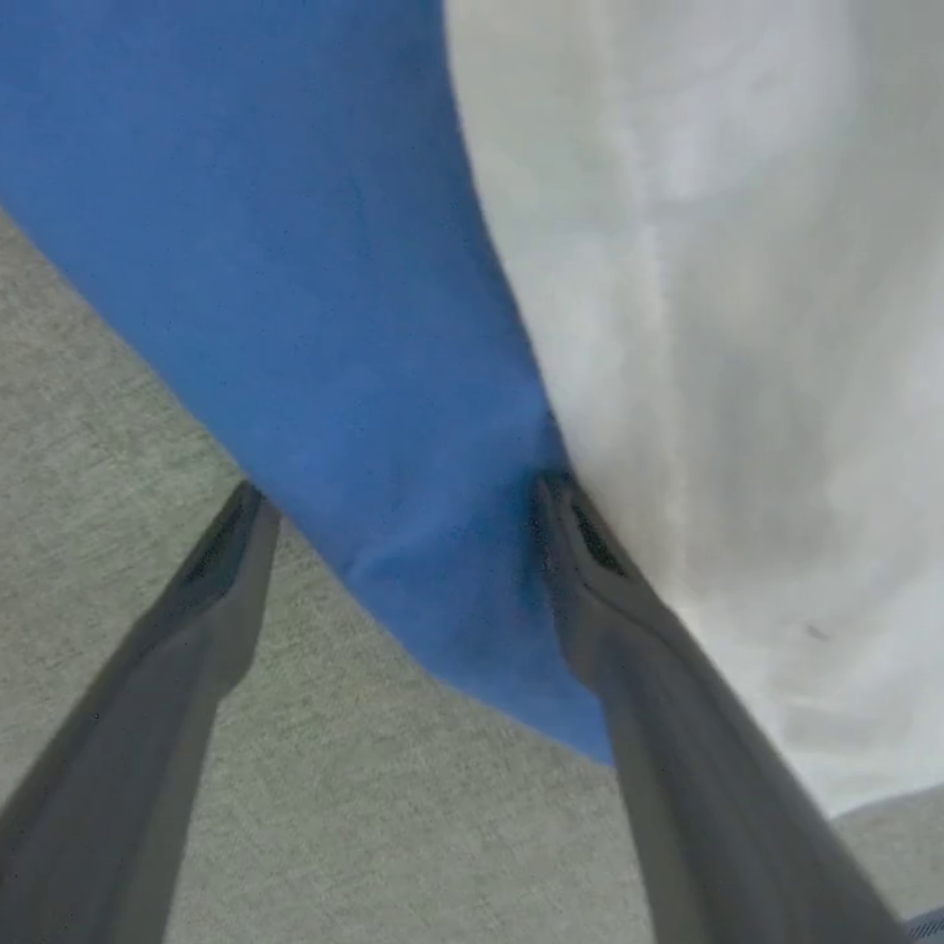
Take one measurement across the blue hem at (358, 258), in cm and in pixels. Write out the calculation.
Actual size ≈ 5.4 cm
Edge pixels: (191, 410), (468, 160)
Size in pixels = sqrt((468 - 191)^2 + (410 - 160)^2) = 373 px
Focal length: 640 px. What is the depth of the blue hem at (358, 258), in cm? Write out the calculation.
Distance from the camera = focal length * actual size / size in pixels = 640 * 5.4 / 373 = 9.3 cm
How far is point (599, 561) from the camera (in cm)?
8.9
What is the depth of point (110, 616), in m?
0.11
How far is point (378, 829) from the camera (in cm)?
12.6
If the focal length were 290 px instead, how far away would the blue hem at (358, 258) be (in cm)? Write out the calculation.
Distance from the camera = focal length * actual size / size in pixels = 290 * 5.4 / 373 = 4.2 cm
